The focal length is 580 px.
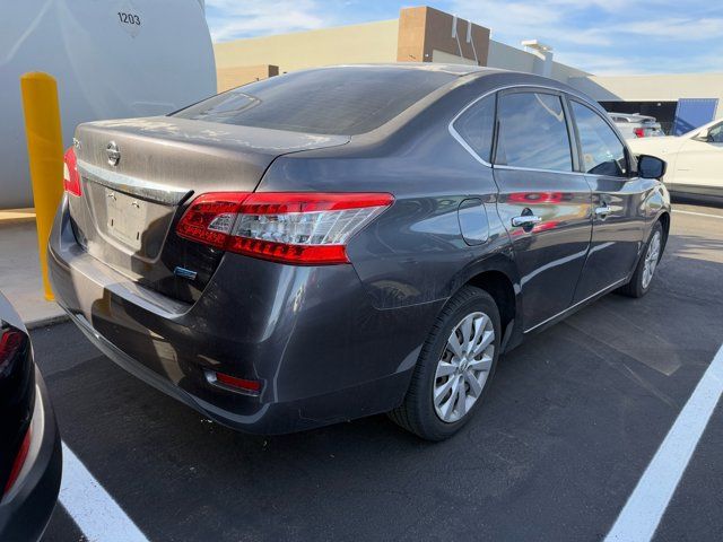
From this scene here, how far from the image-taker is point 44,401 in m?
1.81

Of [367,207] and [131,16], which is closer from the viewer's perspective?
[367,207]

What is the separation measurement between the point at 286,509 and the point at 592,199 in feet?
8.29

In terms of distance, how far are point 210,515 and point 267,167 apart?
4.39 ft

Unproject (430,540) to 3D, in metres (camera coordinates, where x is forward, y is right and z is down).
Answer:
(2.15, 0.26, 1.00)

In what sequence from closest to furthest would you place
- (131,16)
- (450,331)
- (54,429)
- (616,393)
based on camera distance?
(54,429) < (450,331) < (616,393) < (131,16)

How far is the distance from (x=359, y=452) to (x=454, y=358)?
613 mm

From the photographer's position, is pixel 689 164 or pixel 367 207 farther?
pixel 689 164

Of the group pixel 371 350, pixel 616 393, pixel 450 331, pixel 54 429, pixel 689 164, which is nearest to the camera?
pixel 54 429

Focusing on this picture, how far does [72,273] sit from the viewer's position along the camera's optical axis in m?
2.48

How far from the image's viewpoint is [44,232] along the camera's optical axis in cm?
398

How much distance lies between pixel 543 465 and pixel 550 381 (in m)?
0.91

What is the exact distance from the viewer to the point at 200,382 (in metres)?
2.03

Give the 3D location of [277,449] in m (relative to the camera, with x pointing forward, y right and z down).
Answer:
(2.62, -0.38, 0.81)

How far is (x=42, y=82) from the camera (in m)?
3.62

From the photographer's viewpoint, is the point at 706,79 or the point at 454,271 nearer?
the point at 454,271

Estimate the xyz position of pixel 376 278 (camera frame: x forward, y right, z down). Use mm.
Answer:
(2064, 55, 26)

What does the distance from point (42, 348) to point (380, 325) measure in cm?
242

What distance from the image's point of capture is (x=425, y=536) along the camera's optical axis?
216 centimetres

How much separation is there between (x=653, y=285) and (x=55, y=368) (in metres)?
5.18

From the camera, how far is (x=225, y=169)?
1971mm

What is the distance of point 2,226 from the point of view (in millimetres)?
6254

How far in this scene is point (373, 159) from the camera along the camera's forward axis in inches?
84.1
